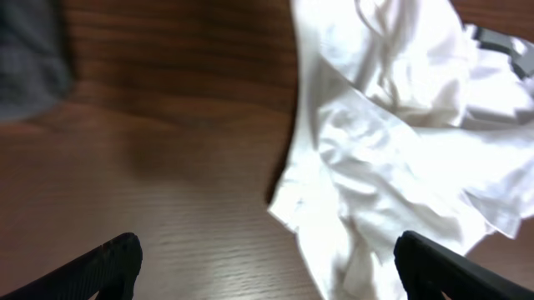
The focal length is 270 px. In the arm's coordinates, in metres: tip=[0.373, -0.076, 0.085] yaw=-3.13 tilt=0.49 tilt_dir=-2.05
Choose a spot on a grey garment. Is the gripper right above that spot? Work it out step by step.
Grey garment: pixel (36, 74)
Spot straight below the gripper: (233, 194)
Gap right in the image ≈ -0.107 m
Gap up in the image ≈ 0.071 m
Image right, in the arm's axes = (cos(yaw), sin(yaw)) = (cos(-3.13), sin(-3.13)) = (-1.000, -0.012)
Image up, in the arm's axes = (-sin(yaw), cos(yaw)) = (0.012, -1.000)
Move = gap right × image right + gap up × image up = -0.107 × (-1.000, -0.012) + 0.071 × (0.012, -1.000) = (0.108, -0.070) m
Target = tip + move = (0.373, -0.076) + (0.108, -0.070) = (0.481, -0.146) m
Length of the move = √(0.108² + (-0.070)²) = 0.129 m
Lined up (within 0.02 m)? 0.129 ≥ 0.02, so no
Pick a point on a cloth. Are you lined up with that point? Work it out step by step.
Cloth: pixel (405, 165)
Spot straight below the gripper: (233, 194)
Gap right in the image ≈ 0.112 m
Gap up in the image ≈ 0.023 m
Image right, in the arm's axes = (cos(yaw), sin(yaw)) = (cos(-3.13), sin(-3.13)) = (-1.000, -0.012)
Image up, in the arm's axes = (-sin(yaw), cos(yaw)) = (0.012, -1.000)
Move = gap right × image right + gap up × image up = 0.112 × (-1.000, -0.012) + 0.023 × (0.012, -1.000) = (-0.112, -0.024) m
Target = tip + move = (0.373, -0.076) + (-0.112, -0.024) = (0.261, -0.100) m
Length of the move = √((-0.112)² + (-0.024)²) = 0.115 m
Lined up (within 0.02 m)? 0.115 ≥ 0.02, so no
